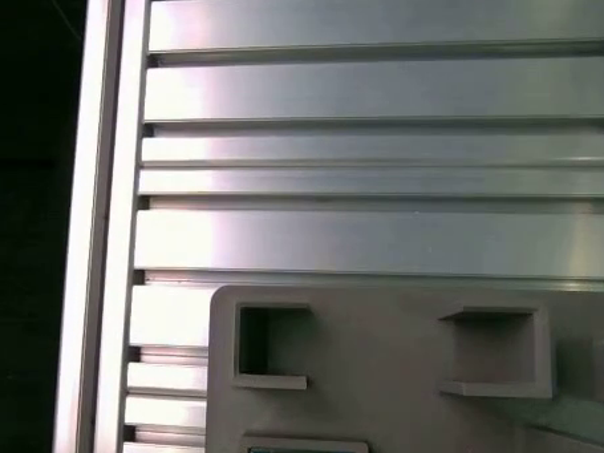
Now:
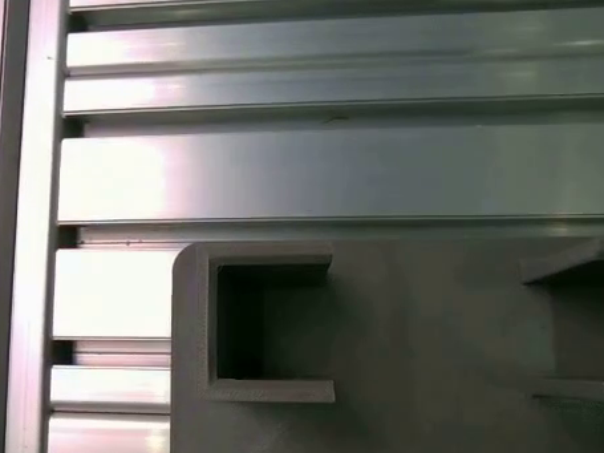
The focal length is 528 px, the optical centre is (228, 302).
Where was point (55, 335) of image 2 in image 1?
[131, 343]
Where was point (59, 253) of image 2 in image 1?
[134, 288]
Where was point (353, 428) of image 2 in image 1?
[326, 409]
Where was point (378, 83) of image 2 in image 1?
[352, 178]
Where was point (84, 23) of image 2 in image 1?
[152, 131]
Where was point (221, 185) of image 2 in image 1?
[243, 246]
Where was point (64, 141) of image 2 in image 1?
[139, 212]
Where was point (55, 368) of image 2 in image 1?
[130, 365]
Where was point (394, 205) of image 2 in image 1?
[359, 262]
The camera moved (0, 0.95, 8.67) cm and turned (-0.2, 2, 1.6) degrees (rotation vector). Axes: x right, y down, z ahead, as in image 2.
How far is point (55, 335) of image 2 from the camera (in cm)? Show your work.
In image 1: (131, 343)
Lens distortion: small
Without the rotation = (131, 343) rotated by (0.2, -2, -1.6) degrees = (113, 344)
Shift in x = 113 - 55 = 58 px
Pixels from centre = 113 - 228 = -115 px
Depth = (focal length * move right - pixels from centre * move ahead) / shift = (528 * 0 - (-115) * 8.67) / 58 = (0 - (-997.05)) / 58 = 997.05 / 58 = 17.2 cm
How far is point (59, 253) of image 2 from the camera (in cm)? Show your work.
In image 1: (134, 288)
Lens distortion: small
Without the rotation = (134, 288) rotated by (0.2, -2, -1.6) degrees = (114, 289)
Shift in x = 114 - 59 = 55 px
Pixels from centre = 114 - 228 = -114 px
Depth = (focal length * move right - pixels from centre * move ahead) / shift = (528 * 0 - (-114) * 8.67) / 55 = (0 - (-988.38)) / 55 = 988.38 / 55 = 18.0 cm
